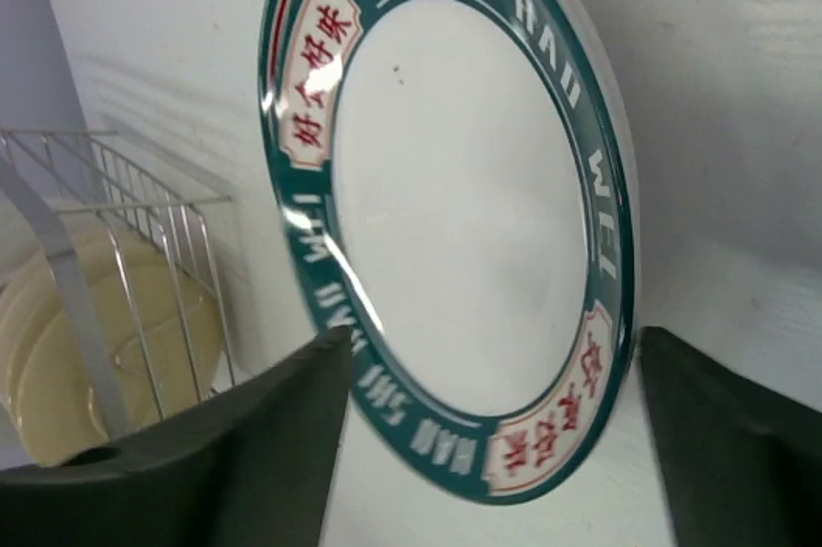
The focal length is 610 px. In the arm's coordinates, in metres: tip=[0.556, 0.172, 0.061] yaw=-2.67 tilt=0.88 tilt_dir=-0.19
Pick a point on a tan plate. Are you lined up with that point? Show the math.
Tan plate: pixel (56, 420)
Where the gripper would land if lowered vertically: (589, 293)
Error right in the image ≈ -0.321 m
Error up in the image ≈ -0.150 m
Image right, in the arm's axes = (cos(yaw), sin(yaw)) = (cos(-2.67), sin(-2.67)) = (-0.891, -0.454)
Image up, in the arm's axes = (-sin(yaw), cos(yaw)) = (0.454, -0.891)
Move = error right × image right + error up × image up = -0.321 × (-0.891, -0.454) + (-0.150) × (0.454, -0.891) = (0.218, 0.279) m
Target = tip + move = (0.556, 0.172) + (0.218, 0.279) = (0.774, 0.451) m
Length of the move = √(0.218² + 0.279²) = 0.354 m
Lined up (within 0.02 m)? 0.354 ≥ 0.02, so no
